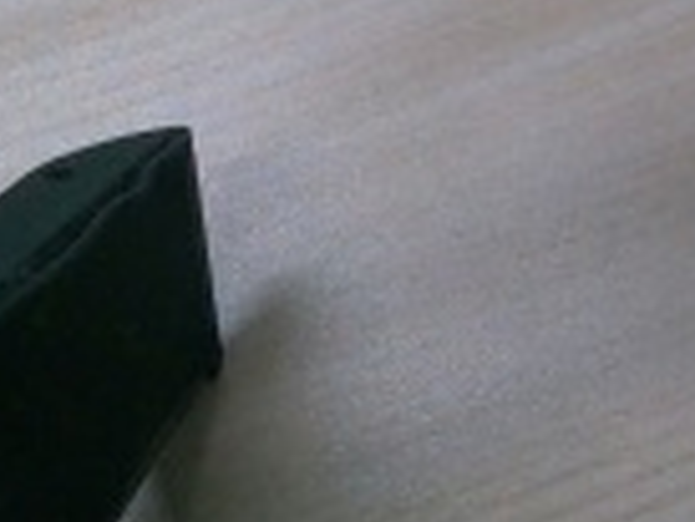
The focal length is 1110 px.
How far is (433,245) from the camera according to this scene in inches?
4.23

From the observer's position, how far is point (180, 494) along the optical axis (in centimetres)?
10.5

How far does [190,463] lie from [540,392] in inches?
1.24

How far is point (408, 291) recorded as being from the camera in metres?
0.106

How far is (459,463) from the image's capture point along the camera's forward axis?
3.93 inches

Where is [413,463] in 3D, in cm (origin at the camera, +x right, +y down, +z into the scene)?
(0.6, 1.8, 10.1)

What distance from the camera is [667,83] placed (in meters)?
0.107

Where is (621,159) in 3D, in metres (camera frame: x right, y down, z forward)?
(0.027, -0.010, 0.106)

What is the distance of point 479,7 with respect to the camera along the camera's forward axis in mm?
115

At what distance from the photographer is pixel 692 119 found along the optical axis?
10.6cm

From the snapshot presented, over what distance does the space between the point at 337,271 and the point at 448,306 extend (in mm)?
11

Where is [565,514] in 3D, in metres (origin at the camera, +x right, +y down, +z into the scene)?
(0.019, 0.022, 0.096)

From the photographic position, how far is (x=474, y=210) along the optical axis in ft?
0.353

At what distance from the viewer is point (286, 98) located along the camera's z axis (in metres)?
0.116
